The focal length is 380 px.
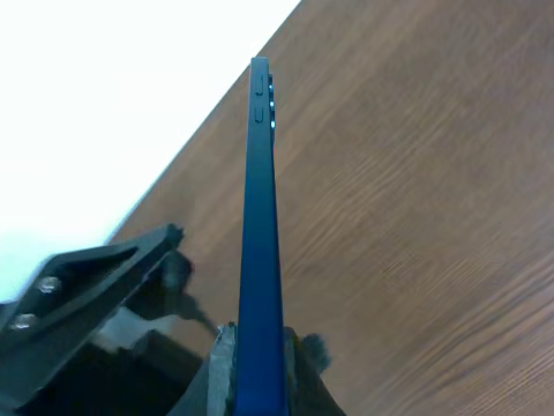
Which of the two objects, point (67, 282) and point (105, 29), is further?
point (105, 29)

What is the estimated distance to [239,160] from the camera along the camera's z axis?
1.549 feet

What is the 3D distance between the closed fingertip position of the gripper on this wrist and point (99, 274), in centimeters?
9.1

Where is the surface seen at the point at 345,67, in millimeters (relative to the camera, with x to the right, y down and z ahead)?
(77, -158, 423)

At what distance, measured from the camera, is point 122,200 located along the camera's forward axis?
1.751 feet

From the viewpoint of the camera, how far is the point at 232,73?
1.609ft

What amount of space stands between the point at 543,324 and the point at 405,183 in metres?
0.159

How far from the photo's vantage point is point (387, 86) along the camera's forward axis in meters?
0.395

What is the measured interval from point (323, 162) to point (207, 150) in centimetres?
17.1

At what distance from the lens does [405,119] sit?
0.379 m

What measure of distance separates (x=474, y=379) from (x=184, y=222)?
36.4 centimetres

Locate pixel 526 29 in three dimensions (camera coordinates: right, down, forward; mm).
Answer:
(225, -161, 341)

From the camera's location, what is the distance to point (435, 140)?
0.361m

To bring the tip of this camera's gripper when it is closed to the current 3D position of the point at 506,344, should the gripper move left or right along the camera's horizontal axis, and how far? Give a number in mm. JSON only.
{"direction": "right", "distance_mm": 188}

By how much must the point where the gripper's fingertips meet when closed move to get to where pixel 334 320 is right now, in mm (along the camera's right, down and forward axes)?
(60, 78, 282)

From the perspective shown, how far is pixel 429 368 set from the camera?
0.329 metres

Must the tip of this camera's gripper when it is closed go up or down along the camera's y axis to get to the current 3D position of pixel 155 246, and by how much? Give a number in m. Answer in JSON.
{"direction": "up", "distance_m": 0.020}

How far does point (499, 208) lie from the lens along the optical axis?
1.069ft

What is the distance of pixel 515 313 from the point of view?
307 millimetres

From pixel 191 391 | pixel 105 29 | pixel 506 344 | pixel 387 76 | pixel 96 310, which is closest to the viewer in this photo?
pixel 191 391

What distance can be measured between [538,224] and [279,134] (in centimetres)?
27.2

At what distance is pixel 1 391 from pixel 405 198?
0.334 meters

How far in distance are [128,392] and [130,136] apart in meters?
0.357

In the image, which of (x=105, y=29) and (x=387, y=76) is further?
(x=387, y=76)

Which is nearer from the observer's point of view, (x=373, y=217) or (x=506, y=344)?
(x=506, y=344)

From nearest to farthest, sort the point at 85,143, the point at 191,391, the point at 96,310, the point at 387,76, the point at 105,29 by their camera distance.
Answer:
the point at 191,391 → the point at 96,310 → the point at 105,29 → the point at 387,76 → the point at 85,143

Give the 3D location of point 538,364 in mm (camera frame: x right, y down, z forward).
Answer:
(202, 121, 294)
